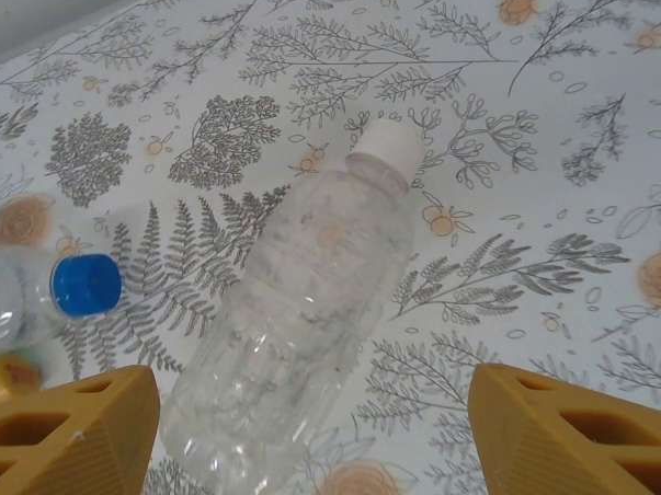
Q1. Would a gripper nudging the bottle at (21,292) straight to the image's closest side edge push it right or left?
A1. left

Q2. In a horizontally flipped print of this photo, which half, right or left, should you tell a friend to check for the bottle at (21,292)?
A2. right

Q3. Turn the image upside down: which of the bottle at (21,292) or the white cap at (391,141) would now appear lower?
A3. the white cap

